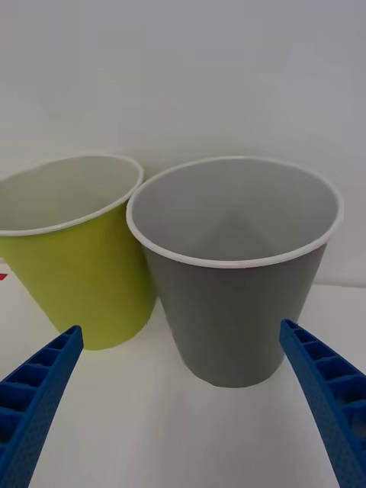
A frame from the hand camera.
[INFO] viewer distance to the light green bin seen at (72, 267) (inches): 13
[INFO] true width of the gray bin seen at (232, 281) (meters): 0.19
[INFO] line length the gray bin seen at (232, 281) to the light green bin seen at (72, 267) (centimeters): 18
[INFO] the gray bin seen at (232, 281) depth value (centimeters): 23
